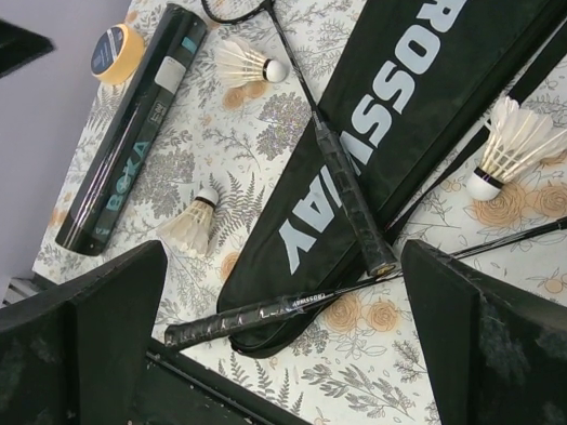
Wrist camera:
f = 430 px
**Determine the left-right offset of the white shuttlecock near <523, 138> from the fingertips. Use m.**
Right by 0.181 metres

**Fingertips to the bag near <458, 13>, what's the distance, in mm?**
377 millimetres

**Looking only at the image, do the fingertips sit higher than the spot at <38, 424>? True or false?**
True

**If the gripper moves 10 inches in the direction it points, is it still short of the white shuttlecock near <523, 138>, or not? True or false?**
False

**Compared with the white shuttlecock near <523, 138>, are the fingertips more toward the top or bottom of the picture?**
Bottom

